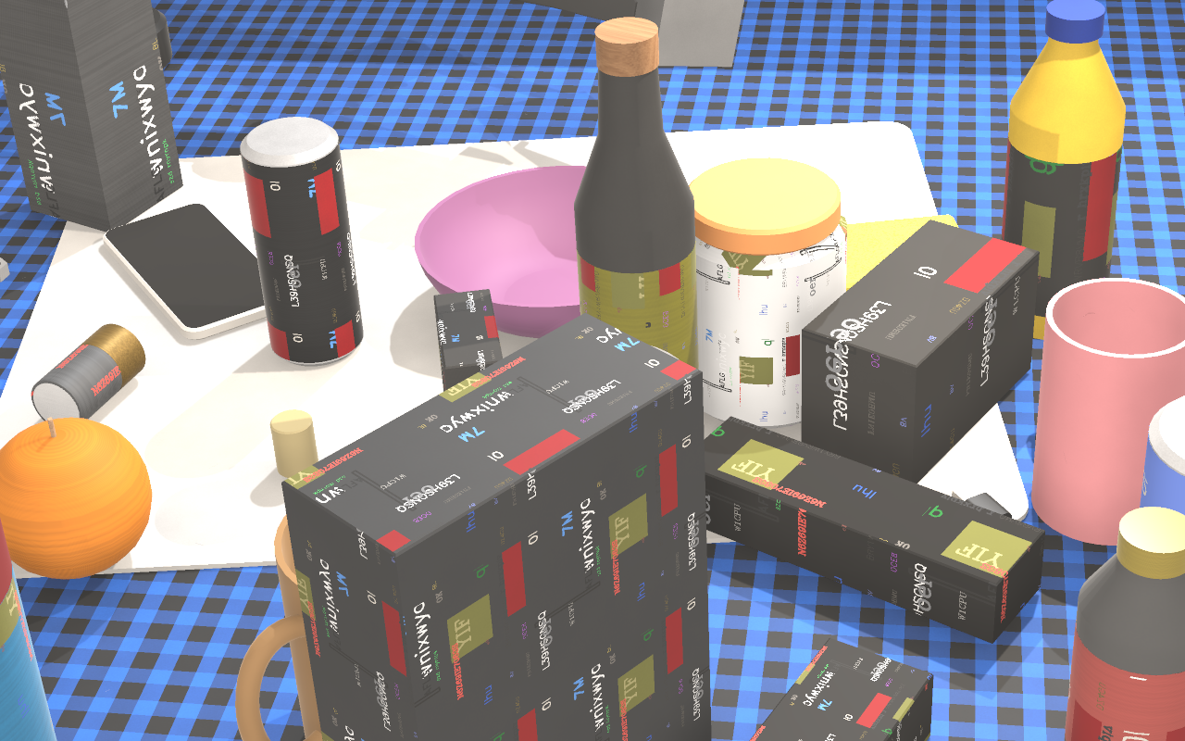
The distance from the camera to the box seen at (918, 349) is 105.4 centimeters.
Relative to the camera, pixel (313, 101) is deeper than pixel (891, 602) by 48.7 centimeters.
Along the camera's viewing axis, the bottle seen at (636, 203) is 103.5 centimeters out.
